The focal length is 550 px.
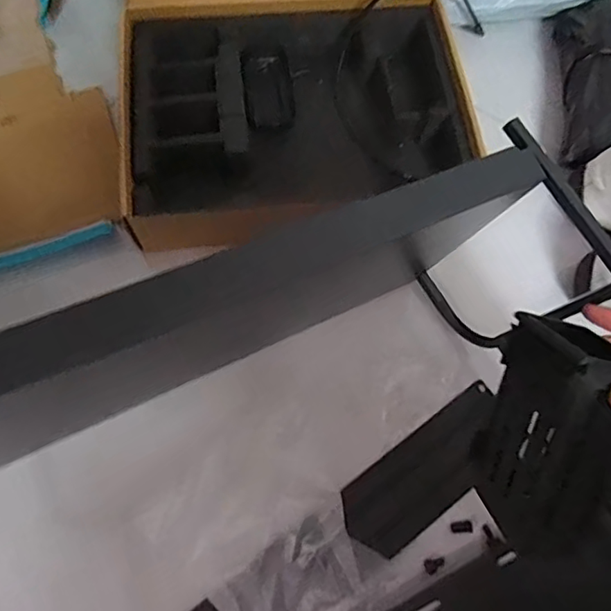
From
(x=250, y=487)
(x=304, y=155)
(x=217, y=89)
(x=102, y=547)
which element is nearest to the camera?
(x=250, y=487)

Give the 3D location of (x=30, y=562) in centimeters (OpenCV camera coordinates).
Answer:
(-23.9, 22.1, 50.0)

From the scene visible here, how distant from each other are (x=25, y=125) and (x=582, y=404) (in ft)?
2.040

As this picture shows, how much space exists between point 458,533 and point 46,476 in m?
0.375

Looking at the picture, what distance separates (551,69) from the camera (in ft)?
2.191

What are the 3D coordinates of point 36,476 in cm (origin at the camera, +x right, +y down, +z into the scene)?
(-24.2, 15.2, 50.9)

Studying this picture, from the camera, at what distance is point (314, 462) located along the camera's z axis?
46.9 cm

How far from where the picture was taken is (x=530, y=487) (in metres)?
0.334

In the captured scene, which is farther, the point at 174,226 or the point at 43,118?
the point at 43,118

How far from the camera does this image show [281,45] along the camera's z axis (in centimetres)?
61.7

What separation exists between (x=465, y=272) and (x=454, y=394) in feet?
0.462

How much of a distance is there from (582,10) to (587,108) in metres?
0.150

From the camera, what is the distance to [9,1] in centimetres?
65.0

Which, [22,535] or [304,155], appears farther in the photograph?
[304,155]

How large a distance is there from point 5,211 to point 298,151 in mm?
325

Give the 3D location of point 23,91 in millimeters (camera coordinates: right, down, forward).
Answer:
(-336, -254, 628)

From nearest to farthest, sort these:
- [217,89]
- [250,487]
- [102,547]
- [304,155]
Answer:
[250,487]
[102,547]
[217,89]
[304,155]

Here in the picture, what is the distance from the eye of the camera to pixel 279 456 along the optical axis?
46.8 cm

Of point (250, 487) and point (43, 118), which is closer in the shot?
point (250, 487)

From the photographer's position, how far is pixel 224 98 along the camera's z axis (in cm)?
56.6

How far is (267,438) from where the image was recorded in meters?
0.476

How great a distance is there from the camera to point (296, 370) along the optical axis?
0.539m

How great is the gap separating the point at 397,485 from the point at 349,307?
239 mm
